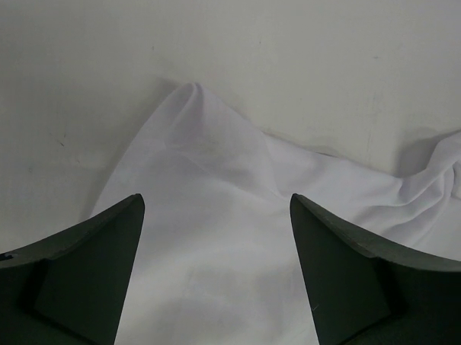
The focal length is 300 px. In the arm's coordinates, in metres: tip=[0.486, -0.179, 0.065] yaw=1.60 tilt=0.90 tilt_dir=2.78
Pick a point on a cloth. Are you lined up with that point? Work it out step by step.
Cloth: pixel (216, 279)
Spot straight below the gripper: (181, 187)
Offset right in the picture ≈ 0.025 m
Offset up in the picture ≈ -0.068 m
Picture right, in the arm's axes = (cos(yaw), sin(yaw)) = (cos(1.60), sin(1.60)) = (-0.029, 1.000)
Picture up, in the arm's axes = (-sin(yaw), cos(yaw)) = (-1.000, -0.029)
Move = offset right · picture right + offset up · picture up = 0.025 · (-0.029, 1.000) + (-0.068) · (-1.000, -0.029) = (0.067, 0.027) m
Goal = tip + move = (0.486, -0.179) + (0.067, 0.027) = (0.553, -0.152) m
Length of the move = √(0.067² + 0.027²) = 0.072 m
Lined up (within 0.02 m)? 0.072 ≥ 0.02, so no
